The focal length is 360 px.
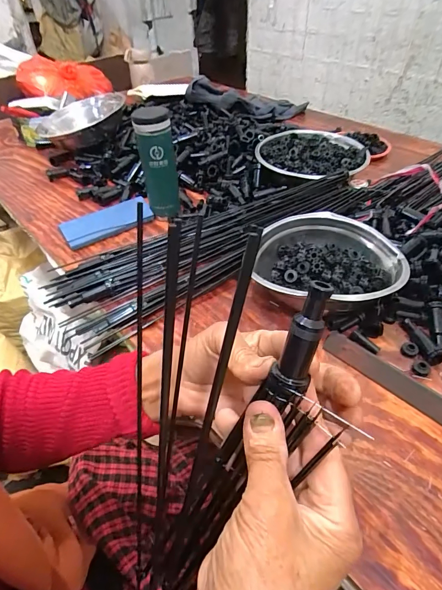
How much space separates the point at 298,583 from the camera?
163mm

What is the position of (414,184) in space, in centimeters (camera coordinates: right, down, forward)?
(37.3, -21.2, 68.9)

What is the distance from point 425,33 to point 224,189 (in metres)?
1.307

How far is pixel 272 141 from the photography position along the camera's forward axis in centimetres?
78.7

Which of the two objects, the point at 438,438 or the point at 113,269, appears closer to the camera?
the point at 438,438

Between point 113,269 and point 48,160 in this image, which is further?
point 48,160

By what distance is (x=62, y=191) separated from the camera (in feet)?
2.634

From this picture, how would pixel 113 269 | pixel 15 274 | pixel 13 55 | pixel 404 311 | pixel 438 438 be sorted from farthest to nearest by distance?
pixel 13 55 → pixel 15 274 → pixel 113 269 → pixel 404 311 → pixel 438 438

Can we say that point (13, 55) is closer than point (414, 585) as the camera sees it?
No

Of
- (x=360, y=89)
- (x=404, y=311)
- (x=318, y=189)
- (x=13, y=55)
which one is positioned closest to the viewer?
(x=404, y=311)

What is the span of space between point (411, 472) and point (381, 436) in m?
0.039

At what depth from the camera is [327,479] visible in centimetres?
19.5

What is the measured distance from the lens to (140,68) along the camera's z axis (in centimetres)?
128.2

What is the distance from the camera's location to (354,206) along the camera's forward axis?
63.6 centimetres

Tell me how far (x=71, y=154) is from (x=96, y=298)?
1.849ft

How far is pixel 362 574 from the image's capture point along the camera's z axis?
29.0 centimetres

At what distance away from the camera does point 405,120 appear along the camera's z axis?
1.662 meters

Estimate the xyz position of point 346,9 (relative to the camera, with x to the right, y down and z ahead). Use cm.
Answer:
(59.7, -136.0, 170.0)

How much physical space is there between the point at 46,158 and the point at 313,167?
708 mm

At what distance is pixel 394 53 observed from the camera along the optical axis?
1.515 metres

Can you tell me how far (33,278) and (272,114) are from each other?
0.829 m

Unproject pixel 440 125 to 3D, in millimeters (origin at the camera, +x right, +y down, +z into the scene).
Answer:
(959, -742, 1564)

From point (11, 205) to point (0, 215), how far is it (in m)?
0.614
